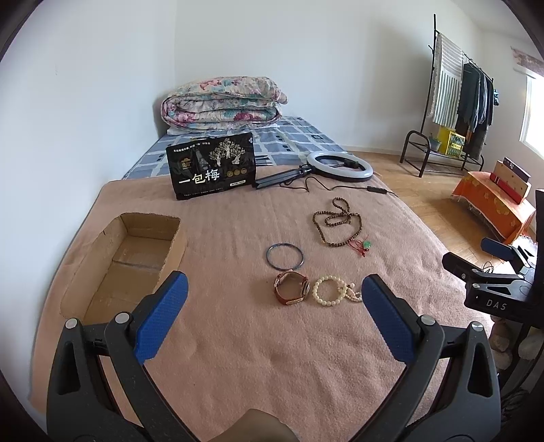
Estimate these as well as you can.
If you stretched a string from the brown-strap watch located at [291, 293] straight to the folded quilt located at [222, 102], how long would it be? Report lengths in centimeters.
111.4
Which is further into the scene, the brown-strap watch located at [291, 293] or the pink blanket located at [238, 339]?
brown-strap watch
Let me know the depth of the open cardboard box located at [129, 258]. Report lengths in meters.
0.342
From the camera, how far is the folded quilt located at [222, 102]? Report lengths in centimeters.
106.4
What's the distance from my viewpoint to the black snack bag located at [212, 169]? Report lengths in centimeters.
53.5
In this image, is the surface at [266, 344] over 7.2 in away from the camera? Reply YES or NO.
YES.
